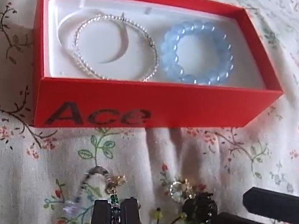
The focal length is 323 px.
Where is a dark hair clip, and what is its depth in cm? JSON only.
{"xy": [200, 204], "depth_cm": 21.3}
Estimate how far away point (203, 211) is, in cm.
21.1
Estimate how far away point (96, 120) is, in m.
0.220
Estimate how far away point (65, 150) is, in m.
0.211
